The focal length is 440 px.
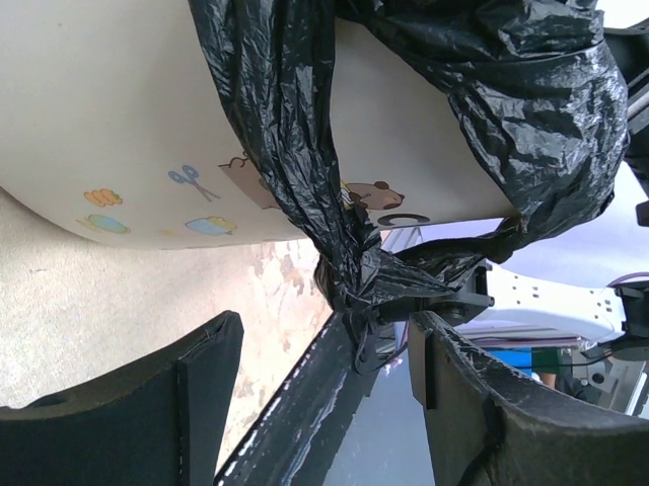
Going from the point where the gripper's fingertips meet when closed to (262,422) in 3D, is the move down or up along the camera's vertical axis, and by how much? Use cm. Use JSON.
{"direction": "down", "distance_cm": 12.4}

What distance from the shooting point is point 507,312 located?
51.5 centimetres

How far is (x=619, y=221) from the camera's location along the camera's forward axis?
0.699 m

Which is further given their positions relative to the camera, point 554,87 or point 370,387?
point 370,387

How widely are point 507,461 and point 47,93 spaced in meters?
0.176

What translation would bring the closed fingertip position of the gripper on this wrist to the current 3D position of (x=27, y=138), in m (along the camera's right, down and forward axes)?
(-0.115, -0.066, 0.025)

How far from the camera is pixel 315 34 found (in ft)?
0.356

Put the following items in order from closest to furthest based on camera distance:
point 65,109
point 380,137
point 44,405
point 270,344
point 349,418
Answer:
point 44,405 < point 380,137 < point 65,109 < point 270,344 < point 349,418

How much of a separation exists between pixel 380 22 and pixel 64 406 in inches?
4.28

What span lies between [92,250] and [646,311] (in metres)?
0.602

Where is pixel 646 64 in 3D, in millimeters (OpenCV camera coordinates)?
(211, -117, 270)

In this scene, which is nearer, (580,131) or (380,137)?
(580,131)

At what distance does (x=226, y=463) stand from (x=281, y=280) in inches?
6.42

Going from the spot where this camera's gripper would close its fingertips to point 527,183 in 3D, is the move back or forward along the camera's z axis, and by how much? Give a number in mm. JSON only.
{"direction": "back", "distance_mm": 28}

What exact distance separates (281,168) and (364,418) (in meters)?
0.471

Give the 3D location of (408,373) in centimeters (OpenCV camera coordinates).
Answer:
(13.3, 20.6, 68.0)

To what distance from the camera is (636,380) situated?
2.078 feet

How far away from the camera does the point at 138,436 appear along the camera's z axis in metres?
0.083

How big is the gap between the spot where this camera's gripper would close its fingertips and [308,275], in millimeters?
321

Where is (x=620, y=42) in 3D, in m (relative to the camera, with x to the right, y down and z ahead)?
(0.192, -0.131, 0.269)

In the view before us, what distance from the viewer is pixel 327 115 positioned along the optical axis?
118mm

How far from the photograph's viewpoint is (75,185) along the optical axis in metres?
0.187

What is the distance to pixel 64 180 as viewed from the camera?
18.6 centimetres

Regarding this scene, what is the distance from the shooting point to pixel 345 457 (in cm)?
46.7

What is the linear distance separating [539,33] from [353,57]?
0.047 m

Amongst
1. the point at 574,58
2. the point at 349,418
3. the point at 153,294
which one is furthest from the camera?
the point at 349,418
